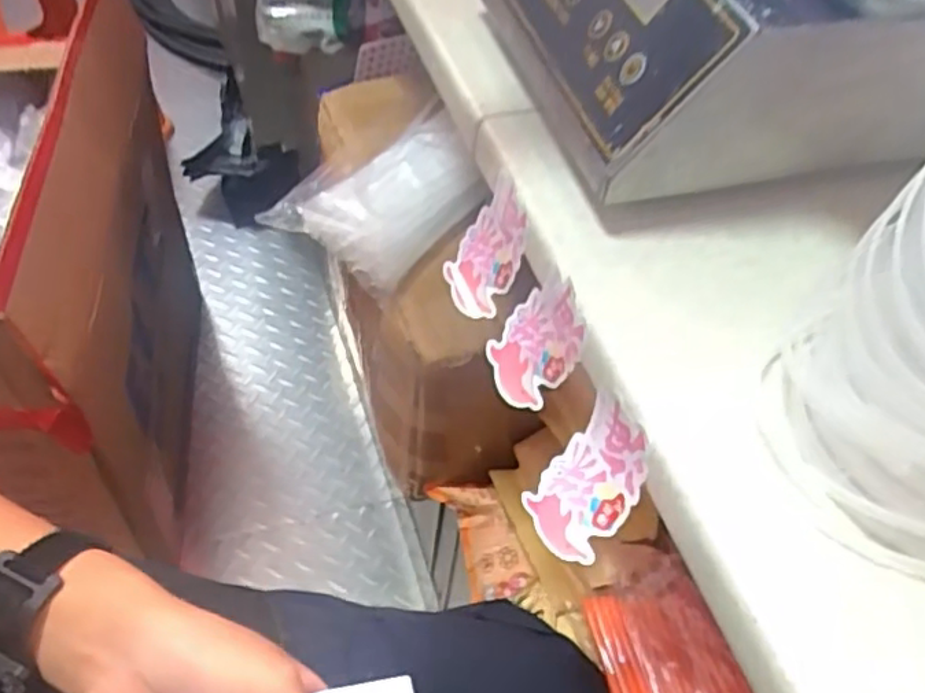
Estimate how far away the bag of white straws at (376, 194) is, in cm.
59.8
